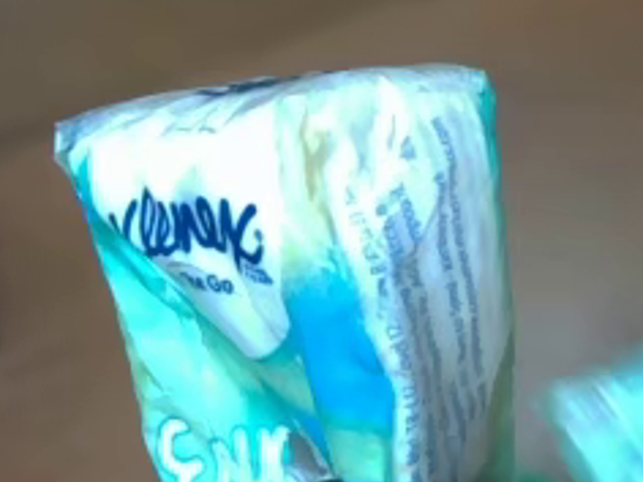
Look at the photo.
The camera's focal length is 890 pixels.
Prompt: how far is the spot at pixel x=524, y=172 from the spot at pixel x=412, y=42 in real life
In cm, please. Leave out the unit.
Response: 12.2

Prompt: Where along the depth axis is the spot at pixel x=412, y=42, counting from the camera? In cm, please. Leave out the unit.
Response: 57.9

Prompt: For the log: distance between the spot at pixel x=448, y=268 and the spot at pixel x=641, y=162? In cm, please. Leave out the unit.
Response: 45.5

